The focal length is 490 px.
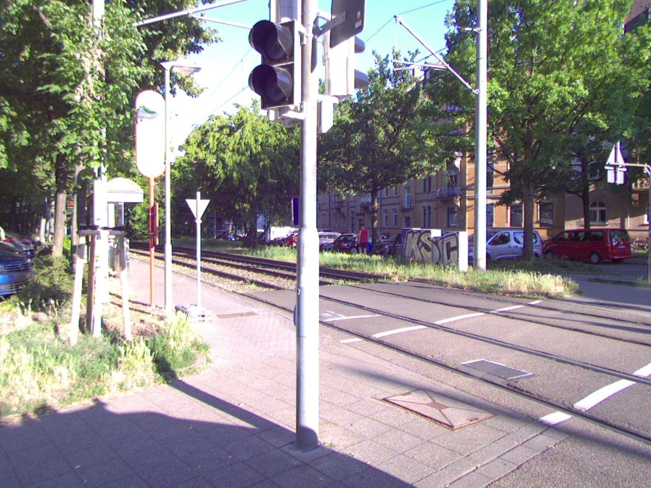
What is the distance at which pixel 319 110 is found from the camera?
3416 millimetres

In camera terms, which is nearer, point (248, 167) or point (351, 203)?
point (248, 167)

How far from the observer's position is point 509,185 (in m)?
46.1

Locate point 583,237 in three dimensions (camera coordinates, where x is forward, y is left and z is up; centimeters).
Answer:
(2917, -1464, 38)

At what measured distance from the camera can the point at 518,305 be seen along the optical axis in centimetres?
974

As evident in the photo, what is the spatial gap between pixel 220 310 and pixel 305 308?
5.66 ft

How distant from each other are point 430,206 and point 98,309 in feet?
158

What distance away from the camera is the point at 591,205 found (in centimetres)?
4245

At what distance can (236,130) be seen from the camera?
29.5 metres

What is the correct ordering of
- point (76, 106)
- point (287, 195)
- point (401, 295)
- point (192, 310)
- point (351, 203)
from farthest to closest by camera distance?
point (351, 203) → point (287, 195) → point (401, 295) → point (192, 310) → point (76, 106)

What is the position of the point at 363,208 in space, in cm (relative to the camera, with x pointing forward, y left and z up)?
(6482, -493, 455)

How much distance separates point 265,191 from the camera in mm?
30751

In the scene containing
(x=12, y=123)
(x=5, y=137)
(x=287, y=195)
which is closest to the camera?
(x=12, y=123)

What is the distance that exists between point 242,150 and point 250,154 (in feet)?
10.3

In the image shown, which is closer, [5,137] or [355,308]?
[355,308]

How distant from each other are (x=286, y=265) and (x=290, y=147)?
13.3m

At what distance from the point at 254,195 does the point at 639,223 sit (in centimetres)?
3100

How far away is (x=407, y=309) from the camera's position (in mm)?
9181

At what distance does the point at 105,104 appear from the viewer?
18.7 feet

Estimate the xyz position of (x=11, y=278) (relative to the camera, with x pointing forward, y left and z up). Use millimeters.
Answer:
(8799, 5919, -635)

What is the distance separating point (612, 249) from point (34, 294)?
28.3m

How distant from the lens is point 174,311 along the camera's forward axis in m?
8.14

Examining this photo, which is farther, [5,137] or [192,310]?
[5,137]
